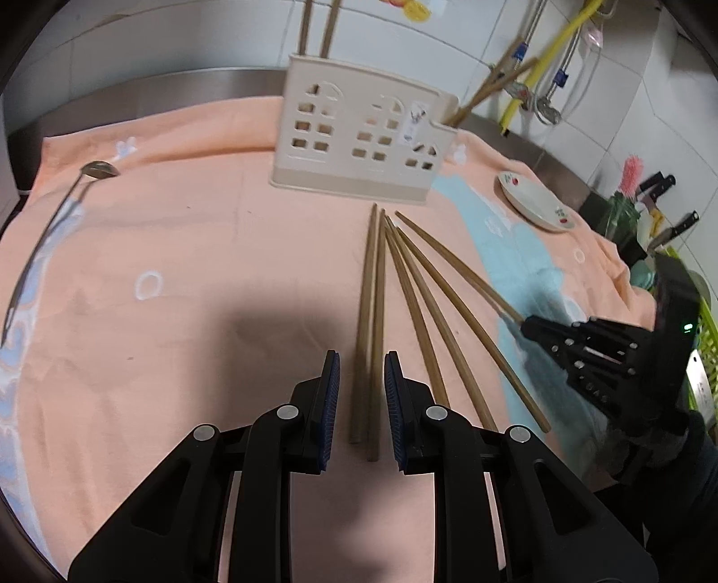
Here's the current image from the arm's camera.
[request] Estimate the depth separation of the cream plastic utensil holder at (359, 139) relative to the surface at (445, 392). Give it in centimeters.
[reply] approximately 7.4 centimeters
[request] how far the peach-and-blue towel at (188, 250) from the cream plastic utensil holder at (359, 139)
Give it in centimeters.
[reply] approximately 18.8 centimeters
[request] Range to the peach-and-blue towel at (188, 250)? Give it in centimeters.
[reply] approximately 18.6 centimeters
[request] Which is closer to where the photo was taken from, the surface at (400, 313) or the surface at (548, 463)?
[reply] the surface at (548, 463)
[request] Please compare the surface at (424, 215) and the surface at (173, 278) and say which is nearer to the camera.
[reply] the surface at (173, 278)
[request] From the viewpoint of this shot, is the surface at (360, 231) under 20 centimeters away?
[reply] nope
